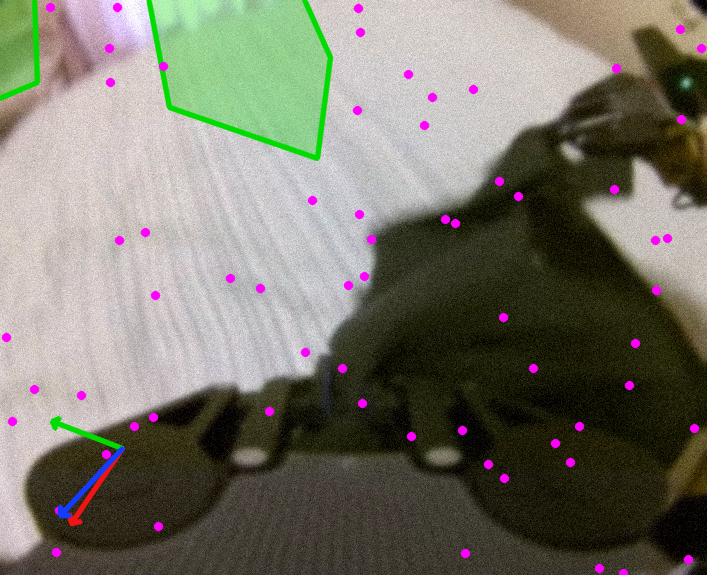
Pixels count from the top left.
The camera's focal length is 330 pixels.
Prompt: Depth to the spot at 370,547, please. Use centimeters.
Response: Estimated at 4.1 cm.

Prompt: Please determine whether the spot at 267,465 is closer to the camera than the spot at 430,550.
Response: Nope.

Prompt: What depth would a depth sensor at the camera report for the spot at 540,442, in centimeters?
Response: The camera is 6.2 cm from the spot at 540,442.

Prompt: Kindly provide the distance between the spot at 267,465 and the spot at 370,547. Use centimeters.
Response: Estimated: 2.9 cm.

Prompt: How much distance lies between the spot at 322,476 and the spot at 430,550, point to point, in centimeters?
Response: It comes to 2.6 cm.

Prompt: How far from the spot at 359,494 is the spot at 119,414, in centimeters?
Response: Just about 32.4 cm.

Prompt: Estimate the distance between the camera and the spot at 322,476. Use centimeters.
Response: Approximately 5.8 cm.

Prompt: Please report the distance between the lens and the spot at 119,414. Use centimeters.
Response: Looks like 25.9 cm.

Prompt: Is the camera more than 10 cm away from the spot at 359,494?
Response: Nope.

